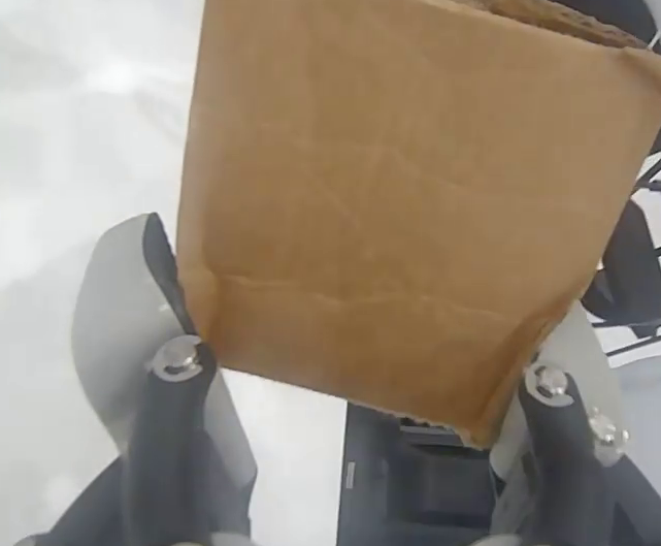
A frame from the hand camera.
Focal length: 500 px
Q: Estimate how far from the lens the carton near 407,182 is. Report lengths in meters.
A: 0.085 m
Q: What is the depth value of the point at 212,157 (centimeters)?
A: 8.7 cm
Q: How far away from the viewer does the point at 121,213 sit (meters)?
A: 0.289 m
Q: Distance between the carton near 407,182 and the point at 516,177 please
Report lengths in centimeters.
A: 1.9 cm
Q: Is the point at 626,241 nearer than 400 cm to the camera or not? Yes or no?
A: Yes
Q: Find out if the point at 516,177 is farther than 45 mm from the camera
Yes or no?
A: Yes
